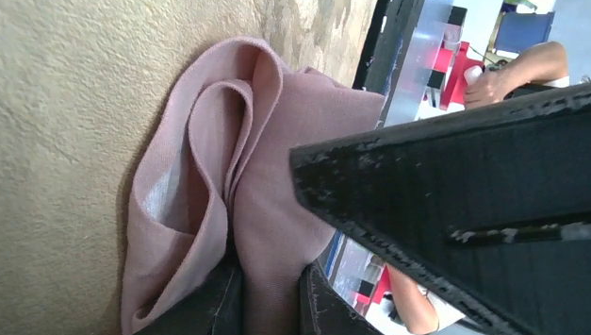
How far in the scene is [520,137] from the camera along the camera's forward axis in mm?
73

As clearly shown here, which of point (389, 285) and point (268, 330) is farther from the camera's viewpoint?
point (389, 285)

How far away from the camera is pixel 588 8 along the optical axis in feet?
7.495

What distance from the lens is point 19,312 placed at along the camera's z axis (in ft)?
0.224

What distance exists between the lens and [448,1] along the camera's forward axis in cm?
61.4

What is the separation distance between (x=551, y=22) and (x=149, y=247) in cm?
273.0

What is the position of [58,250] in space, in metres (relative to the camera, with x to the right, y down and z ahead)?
(-0.043, 0.015, 0.073)

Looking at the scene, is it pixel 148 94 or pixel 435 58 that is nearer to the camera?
pixel 148 94

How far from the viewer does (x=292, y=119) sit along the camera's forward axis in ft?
0.389

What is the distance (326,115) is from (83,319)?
8.0cm

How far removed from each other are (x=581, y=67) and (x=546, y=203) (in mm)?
2828

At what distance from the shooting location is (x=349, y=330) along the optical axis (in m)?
0.077

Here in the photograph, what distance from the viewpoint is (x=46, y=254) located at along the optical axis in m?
0.070

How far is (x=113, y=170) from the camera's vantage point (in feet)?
0.264

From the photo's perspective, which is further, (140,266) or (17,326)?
(140,266)

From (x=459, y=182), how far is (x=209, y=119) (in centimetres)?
6.0

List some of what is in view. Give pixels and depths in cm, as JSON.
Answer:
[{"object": "underwear", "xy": [210, 181], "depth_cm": 10.2}]

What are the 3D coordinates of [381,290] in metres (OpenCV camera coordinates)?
(0.218, 0.311, 1.015)
